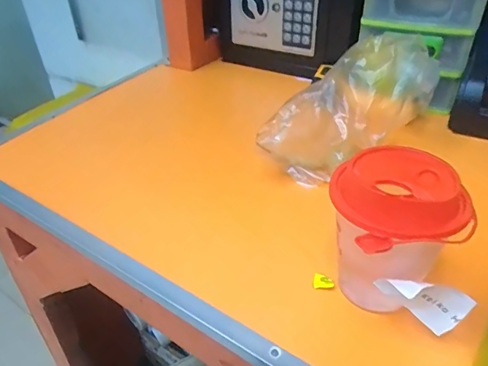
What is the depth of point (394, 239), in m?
0.249
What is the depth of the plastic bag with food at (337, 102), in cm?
43.5
